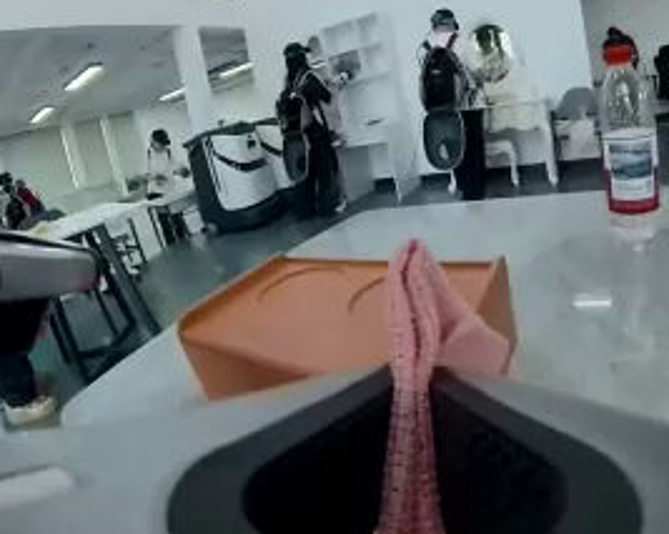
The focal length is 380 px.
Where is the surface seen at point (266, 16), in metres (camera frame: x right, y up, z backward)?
(-0.958, 3.004, -4.069)

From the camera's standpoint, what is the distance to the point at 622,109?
1.029ft

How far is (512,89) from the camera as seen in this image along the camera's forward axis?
2989 mm

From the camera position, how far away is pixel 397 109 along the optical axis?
364.5 centimetres

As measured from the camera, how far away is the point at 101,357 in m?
2.030

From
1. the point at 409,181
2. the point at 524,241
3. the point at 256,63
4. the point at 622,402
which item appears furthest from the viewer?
the point at 256,63

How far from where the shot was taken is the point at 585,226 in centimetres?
44.4

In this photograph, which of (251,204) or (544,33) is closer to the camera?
(544,33)

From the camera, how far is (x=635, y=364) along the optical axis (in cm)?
22.9

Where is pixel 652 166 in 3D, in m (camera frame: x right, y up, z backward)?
(0.350, 0.098, -0.317)

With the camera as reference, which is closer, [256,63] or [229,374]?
[229,374]

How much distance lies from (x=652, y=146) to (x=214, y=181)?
393.1 centimetres

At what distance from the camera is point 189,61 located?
399.2 centimetres

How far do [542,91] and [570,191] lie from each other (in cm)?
107.8

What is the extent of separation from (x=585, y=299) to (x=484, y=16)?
3622mm

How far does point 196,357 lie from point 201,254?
11.447 ft

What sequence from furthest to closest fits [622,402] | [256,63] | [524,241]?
[256,63], [524,241], [622,402]

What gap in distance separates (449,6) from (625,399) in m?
3.853

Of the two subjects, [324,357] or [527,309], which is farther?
[527,309]

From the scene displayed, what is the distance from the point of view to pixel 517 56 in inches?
112.14

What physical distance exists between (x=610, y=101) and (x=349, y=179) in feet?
12.135

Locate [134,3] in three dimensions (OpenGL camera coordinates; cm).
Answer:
(-229.1, 263.4, -333.3)

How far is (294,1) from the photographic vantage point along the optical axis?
3765 millimetres
